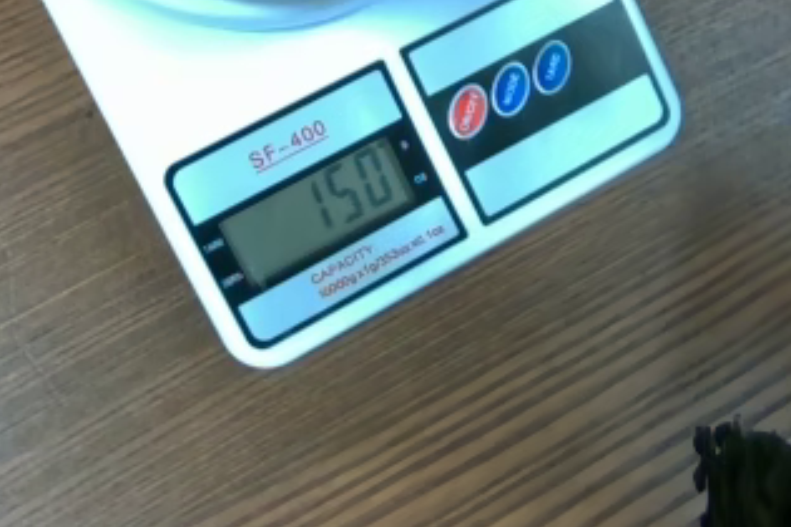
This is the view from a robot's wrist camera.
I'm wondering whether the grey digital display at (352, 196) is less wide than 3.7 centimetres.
yes

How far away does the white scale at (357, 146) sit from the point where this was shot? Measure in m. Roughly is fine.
0.23 metres

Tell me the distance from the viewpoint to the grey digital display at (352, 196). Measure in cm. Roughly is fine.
23 centimetres

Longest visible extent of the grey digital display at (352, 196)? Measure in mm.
51 millimetres

